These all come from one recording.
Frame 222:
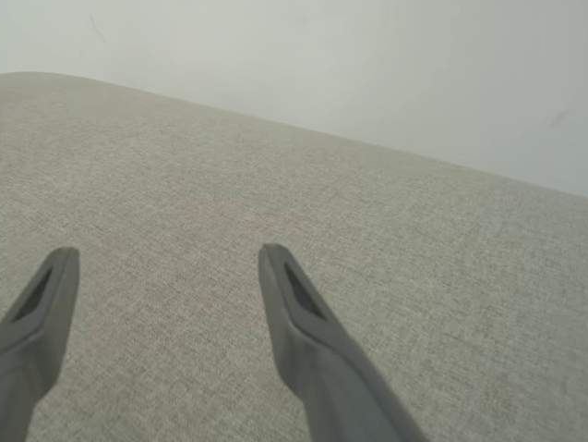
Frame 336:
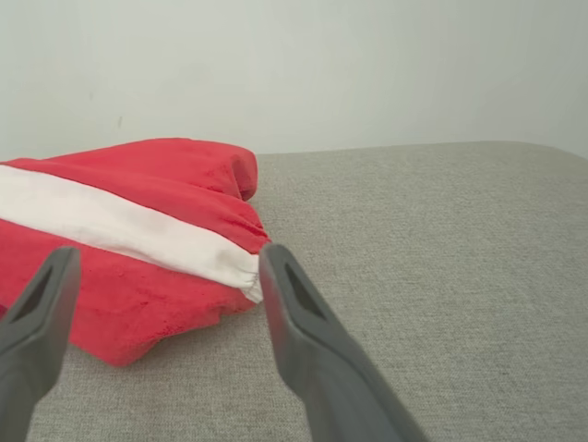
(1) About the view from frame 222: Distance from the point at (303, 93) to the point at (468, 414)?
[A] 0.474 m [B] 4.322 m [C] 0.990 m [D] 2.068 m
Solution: A
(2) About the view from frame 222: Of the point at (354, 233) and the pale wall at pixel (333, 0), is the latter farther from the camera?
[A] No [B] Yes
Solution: B
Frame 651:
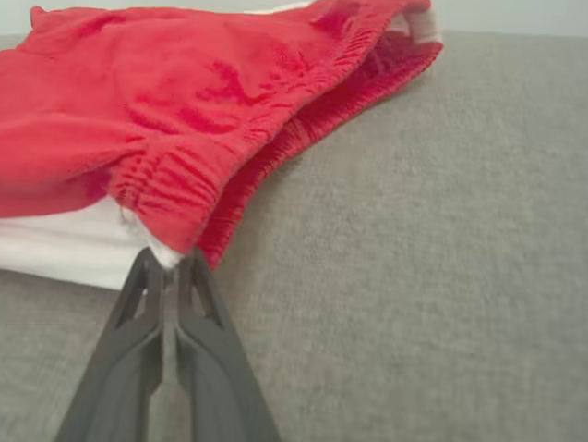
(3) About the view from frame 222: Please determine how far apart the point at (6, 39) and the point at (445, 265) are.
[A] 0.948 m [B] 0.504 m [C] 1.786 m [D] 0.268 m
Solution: A
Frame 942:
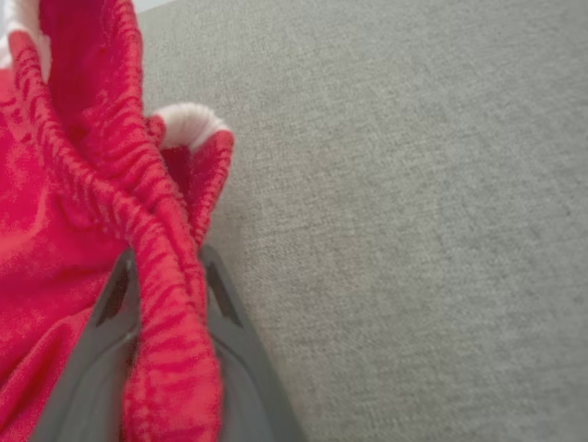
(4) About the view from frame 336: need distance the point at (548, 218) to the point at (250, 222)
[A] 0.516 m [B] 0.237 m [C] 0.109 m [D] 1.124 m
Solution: B
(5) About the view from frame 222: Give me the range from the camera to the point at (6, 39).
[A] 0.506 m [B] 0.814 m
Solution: B
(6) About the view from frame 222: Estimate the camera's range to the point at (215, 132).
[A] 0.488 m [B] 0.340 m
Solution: B
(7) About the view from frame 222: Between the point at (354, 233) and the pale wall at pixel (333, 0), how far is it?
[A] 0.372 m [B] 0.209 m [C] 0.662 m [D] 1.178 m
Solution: A
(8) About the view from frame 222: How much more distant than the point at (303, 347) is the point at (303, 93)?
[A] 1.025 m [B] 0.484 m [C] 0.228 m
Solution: B
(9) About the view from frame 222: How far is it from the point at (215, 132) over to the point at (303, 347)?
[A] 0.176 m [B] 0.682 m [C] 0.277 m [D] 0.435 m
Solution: C
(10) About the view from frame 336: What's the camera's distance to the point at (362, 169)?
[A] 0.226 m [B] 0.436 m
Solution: B
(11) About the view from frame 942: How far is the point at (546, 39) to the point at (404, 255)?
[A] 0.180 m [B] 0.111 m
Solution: B
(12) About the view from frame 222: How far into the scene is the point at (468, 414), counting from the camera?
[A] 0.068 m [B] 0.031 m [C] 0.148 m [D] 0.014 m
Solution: C
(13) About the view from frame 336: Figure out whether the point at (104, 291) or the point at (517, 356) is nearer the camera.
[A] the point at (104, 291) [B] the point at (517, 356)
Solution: A
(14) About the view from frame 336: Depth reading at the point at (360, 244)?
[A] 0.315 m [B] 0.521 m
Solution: A
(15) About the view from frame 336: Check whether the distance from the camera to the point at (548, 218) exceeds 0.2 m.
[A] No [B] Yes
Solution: B
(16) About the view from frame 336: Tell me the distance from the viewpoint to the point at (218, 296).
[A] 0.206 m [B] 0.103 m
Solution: A
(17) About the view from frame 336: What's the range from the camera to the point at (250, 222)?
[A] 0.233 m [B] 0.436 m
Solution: A
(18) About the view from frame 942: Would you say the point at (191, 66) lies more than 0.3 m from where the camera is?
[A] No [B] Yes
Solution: A
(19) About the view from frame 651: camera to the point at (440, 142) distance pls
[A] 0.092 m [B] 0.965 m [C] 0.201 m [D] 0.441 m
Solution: C
